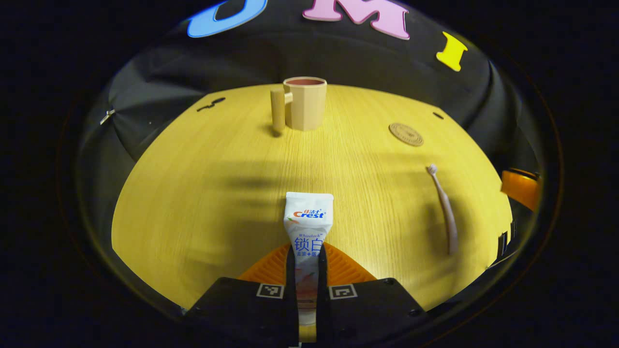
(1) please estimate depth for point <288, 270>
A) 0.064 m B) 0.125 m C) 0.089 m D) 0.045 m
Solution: C) 0.089 m
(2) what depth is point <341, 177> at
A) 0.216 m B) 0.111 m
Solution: A) 0.216 m
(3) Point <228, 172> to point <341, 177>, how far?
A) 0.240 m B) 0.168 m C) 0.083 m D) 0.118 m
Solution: B) 0.168 m
